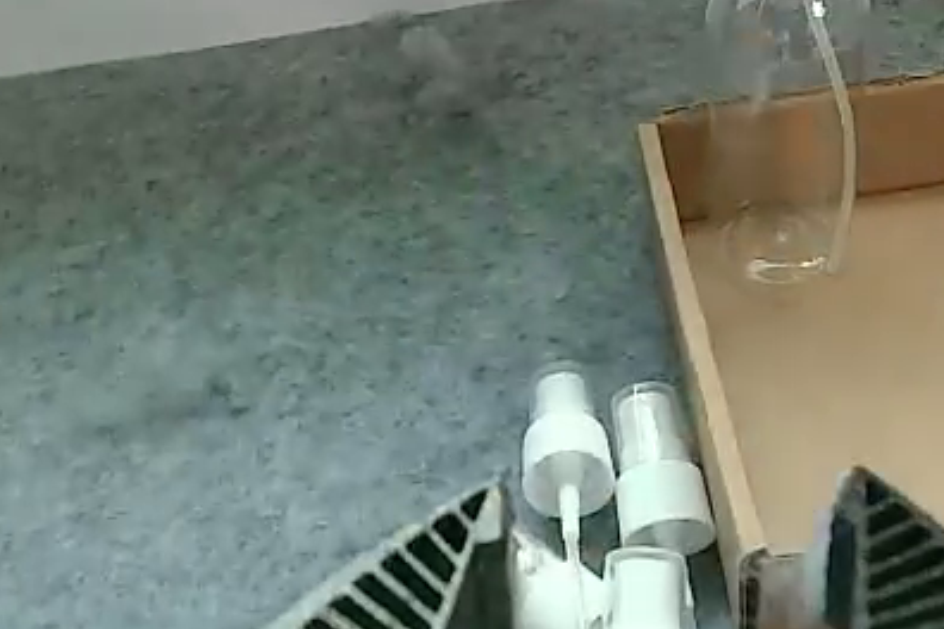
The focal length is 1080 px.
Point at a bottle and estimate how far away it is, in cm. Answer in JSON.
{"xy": [787, 17], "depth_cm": 26.2}
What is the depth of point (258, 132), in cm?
40.0
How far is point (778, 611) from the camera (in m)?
0.232
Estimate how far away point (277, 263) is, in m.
0.351
